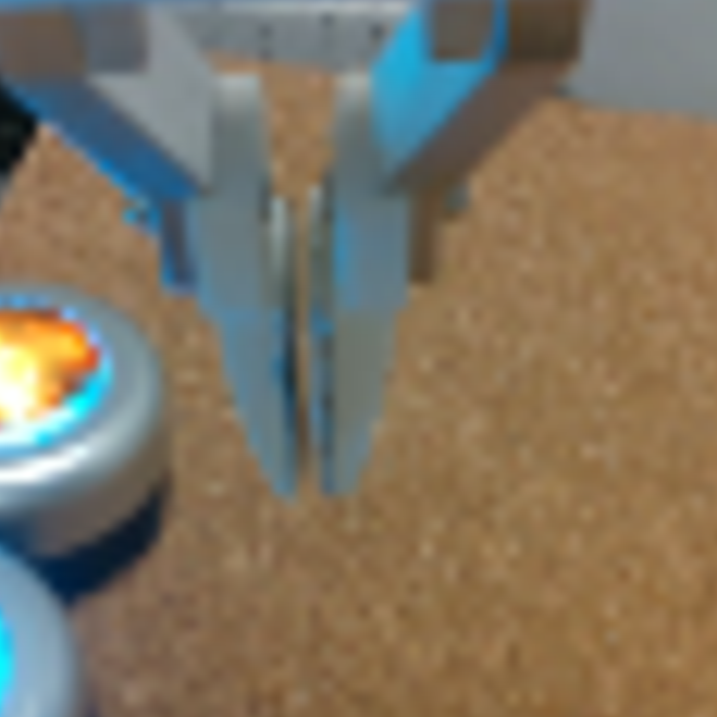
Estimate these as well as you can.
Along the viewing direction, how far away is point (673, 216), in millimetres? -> 392 mm.
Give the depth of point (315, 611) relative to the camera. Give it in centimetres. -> The camera is 27.0 cm from point (315, 611).
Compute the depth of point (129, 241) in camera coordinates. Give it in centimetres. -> Looks like 36.1 cm.
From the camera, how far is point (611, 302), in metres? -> Estimated at 0.358 m.
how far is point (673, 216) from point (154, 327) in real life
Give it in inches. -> Looks like 6.3 in.
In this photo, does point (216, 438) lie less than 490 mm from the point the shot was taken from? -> Yes
